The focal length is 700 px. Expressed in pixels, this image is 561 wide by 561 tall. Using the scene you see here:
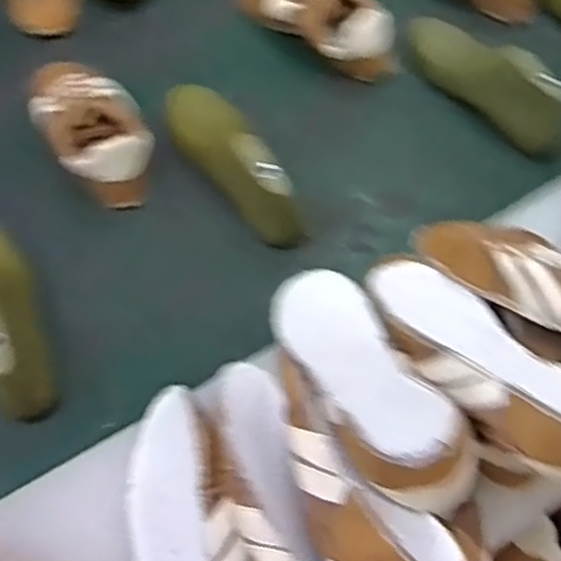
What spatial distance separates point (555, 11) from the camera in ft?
2.94

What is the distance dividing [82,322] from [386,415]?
0.41m

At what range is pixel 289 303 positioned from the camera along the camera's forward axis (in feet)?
1.85

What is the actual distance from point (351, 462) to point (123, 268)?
1.315 ft

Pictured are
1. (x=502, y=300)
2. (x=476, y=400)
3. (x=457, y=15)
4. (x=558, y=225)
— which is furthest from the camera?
(x=457, y=15)

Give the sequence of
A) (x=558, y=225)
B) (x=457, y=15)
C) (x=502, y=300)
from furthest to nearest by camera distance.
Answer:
(x=457, y=15) > (x=558, y=225) > (x=502, y=300)

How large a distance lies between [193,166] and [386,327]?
33.1 centimetres

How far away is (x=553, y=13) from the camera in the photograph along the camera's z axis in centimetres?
89.6

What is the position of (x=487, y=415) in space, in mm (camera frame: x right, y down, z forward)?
(139, 90, 459)

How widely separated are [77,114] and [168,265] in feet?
0.61

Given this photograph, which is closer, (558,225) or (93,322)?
(558,225)

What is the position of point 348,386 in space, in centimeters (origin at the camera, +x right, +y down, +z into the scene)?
(4.8, 7.4, 48.6)

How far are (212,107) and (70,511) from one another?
43.6cm

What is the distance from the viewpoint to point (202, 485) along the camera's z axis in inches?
19.66

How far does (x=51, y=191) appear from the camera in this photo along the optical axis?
2.552 ft

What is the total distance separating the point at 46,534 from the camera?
0.54 m

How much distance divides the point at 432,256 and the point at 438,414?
16.3cm

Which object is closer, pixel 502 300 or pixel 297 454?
pixel 297 454

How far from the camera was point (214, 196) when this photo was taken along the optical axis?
0.76 metres

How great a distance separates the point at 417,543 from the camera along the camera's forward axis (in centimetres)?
40.9

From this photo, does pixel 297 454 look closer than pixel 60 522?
Yes

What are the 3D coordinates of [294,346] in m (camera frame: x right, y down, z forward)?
(0.011, 0.049, 0.520)

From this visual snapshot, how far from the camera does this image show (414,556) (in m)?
0.40
